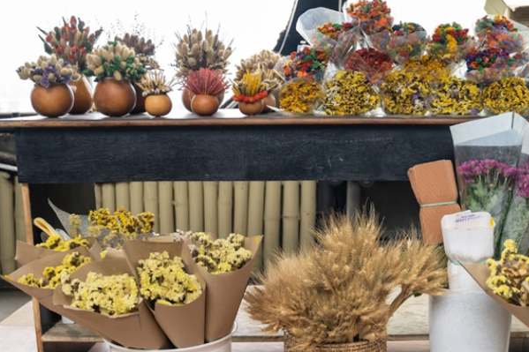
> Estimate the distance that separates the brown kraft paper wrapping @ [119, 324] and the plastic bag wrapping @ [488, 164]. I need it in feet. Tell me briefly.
Roughly 3.2 ft.
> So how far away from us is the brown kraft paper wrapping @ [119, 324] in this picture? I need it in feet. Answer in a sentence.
It's roughly 7.2 ft from the lens.
